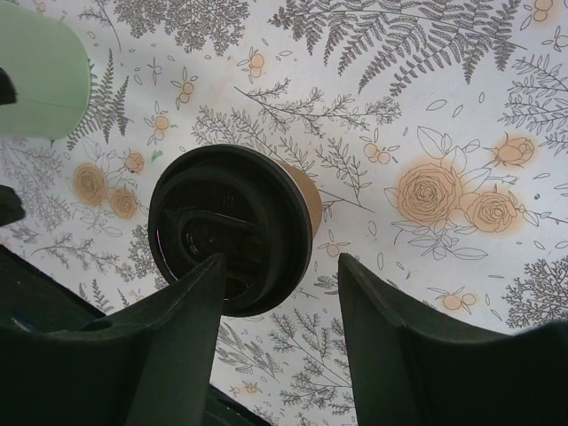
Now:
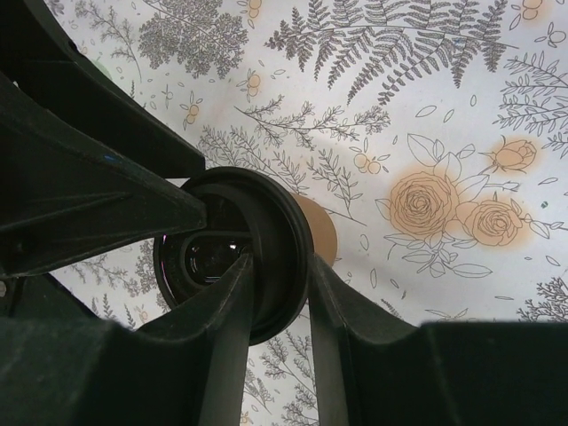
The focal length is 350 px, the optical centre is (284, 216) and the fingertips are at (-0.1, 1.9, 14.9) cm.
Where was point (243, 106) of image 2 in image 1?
[245, 88]
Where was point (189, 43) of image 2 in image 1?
[178, 11]
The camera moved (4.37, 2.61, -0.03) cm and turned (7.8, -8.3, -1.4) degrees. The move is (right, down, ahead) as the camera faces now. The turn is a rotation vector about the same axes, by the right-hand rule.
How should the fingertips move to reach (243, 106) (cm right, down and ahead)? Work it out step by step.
Same point in image 1: (245, 88)
Lens distortion: small
Corrected for the turn = (245, 88) rotated by (-7.8, 8.3, 1.4) degrees = (299, 140)
Disparity in x = 299 - 243 = 56 px
Pixels from centre = 299 - 284 = 15 px
Depth = (focal length * move right - pixels from centre * move ahead) / disparity = (350 * 4.37 - 15 * (-0.03)) / 56 = (1529.5 - (-0.45)) / 56 = 1529.95 / 56 = 27.3 cm
Right of the camera = (x - centre x) * depth / focal length = (243 - 284) * 27.3 / 350 = -3.2 cm
Down from the camera = (y - centre y) * depth / focal length = (106 - 216) * 27.3 / 350 = -8.6 cm
From the fingertips = (right, down, depth) - fingertips = (-3.2, -8.6, 27.3) - (-0.1, 1.9, 14.9) = (-3.1, -10.5, 12.4) cm
Between the fingers? no
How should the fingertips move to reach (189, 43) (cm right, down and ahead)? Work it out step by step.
Same point in image 1: (178, 11)
Lens distortion: small
Corrected for the turn = (178, 11) rotated by (-7.8, 8.3, 1.4) degrees = (240, 74)
Disparity in x = 240 - 189 = 51 px
Pixels from centre = 240 - 284 = -44 px
Depth = (focal length * move right - pixels from centre * move ahead) / disparity = (350 * 4.37 - (-44) * (-0.03)) / 51 = (1529.5 - 1.32) / 51 = 1528.18 / 51 = 30.0 cm
Right of the camera ~ -8.2 cm
Down from the camera ~ -15.1 cm
From the fingertips = (right, down, depth) - fingertips = (-8.2, -15.1, 30.0) - (-0.1, 1.9, 14.9) = (-8.1, -17.0, 15.1) cm
Between the fingers? no
